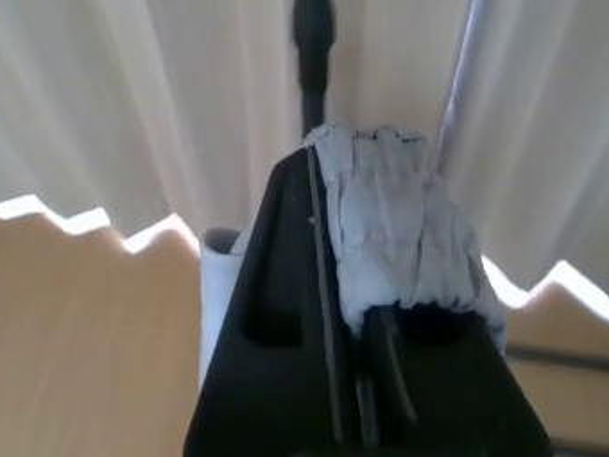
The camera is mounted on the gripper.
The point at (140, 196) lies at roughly 117.2 centimeters from the camera.
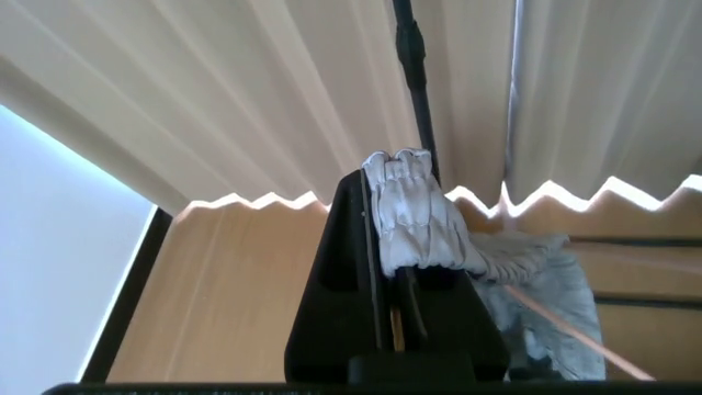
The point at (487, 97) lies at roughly 77.6 centimeters from the camera.
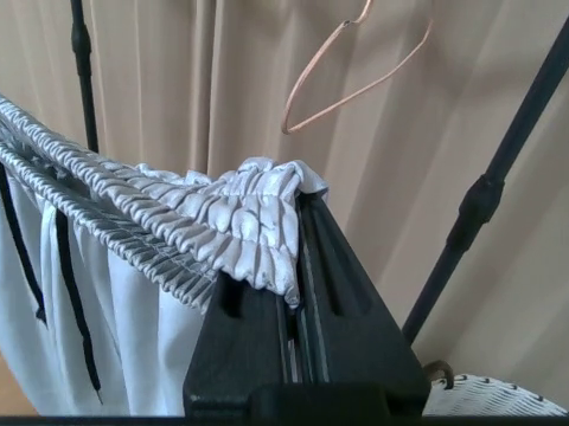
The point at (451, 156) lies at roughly 66.2 centimeters from the camera.
